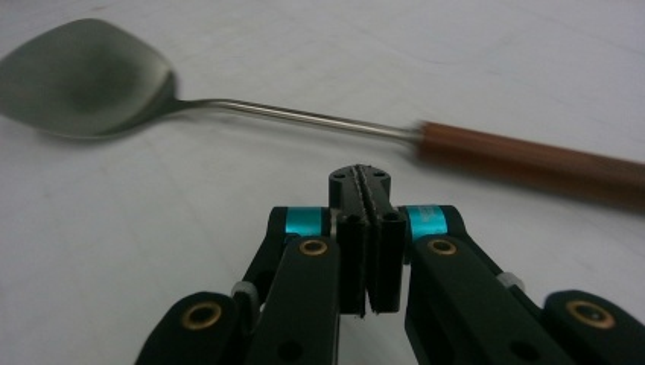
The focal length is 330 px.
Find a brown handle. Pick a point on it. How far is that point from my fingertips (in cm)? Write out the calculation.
Where the fingertips would meet: pixel (348, 201), depth ≈ 11.2 cm
Brown handle: pixel (597, 178), depth ≈ 12.5 cm
Ahead = object depth − fingertip depth = 12.5 − 11.2 = 1.3 cm
Right of the fingertips ≈ 9.6 cm
Down from the fingertips ≈ -0.8 cm
Total distance = √(ahead² + right² + down²) = √(1.3² + 9.6² + (-0.8)²) = 9.7 cm
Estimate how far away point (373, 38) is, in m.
0.212
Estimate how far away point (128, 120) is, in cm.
17.4
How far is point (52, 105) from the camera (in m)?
0.183
